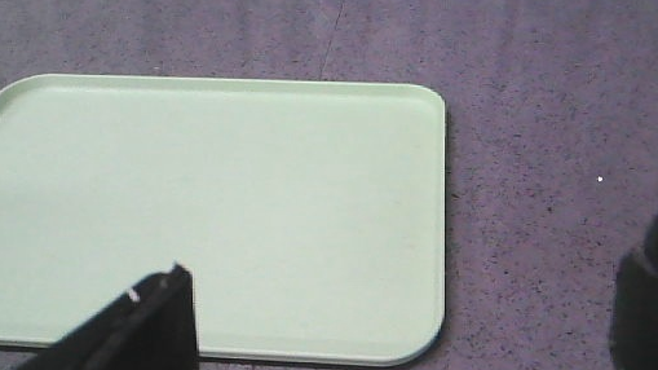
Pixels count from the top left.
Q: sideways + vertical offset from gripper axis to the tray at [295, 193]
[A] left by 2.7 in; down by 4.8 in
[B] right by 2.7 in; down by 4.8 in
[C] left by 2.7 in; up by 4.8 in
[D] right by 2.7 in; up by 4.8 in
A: A
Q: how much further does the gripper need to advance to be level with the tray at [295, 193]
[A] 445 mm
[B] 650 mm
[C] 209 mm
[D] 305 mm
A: D
